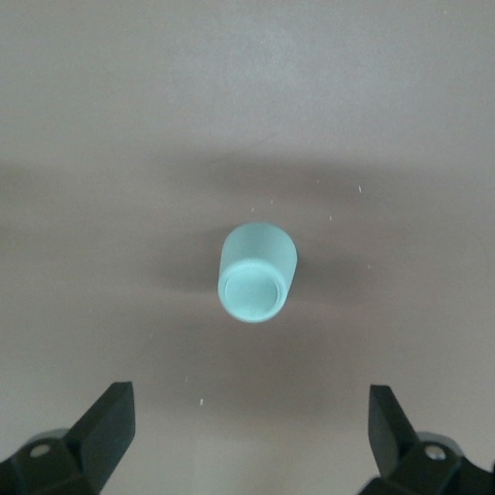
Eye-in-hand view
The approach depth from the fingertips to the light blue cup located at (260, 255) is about 6.8 inches.
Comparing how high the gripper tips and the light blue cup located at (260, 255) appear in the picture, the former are lower.
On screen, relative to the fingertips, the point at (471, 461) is lower.
